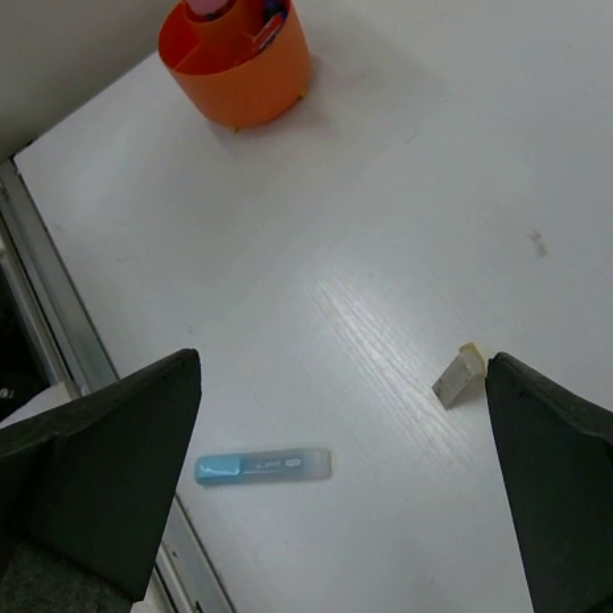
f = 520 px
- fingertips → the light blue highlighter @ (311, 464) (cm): 30
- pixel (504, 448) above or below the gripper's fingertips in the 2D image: below
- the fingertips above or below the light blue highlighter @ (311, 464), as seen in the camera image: above
